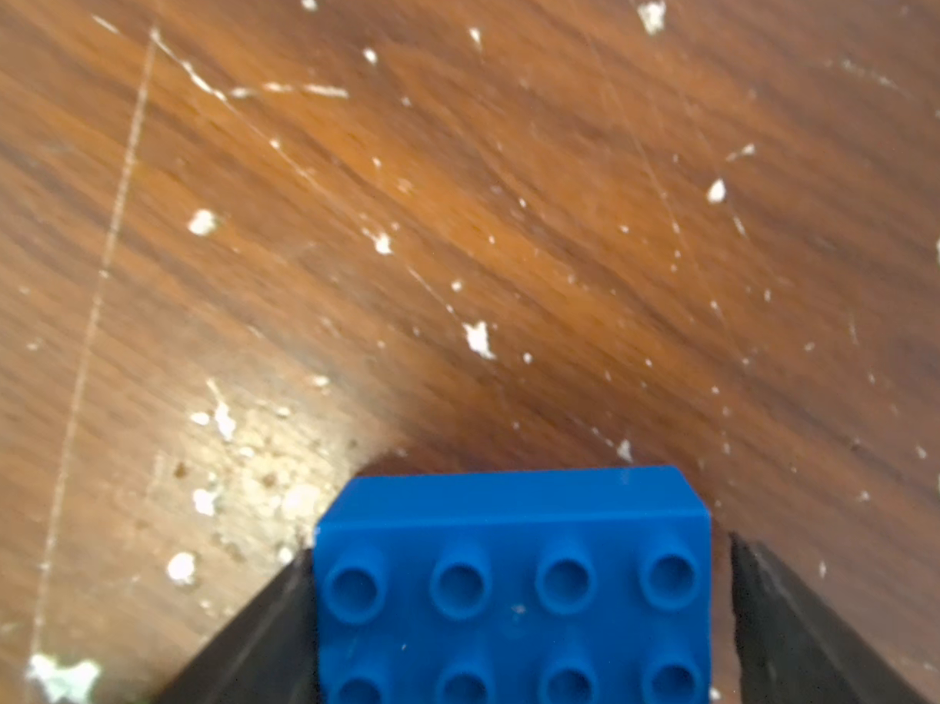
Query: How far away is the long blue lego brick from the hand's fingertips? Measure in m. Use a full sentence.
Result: Right now, the long blue lego brick is 0.017 metres from the gripper tips.
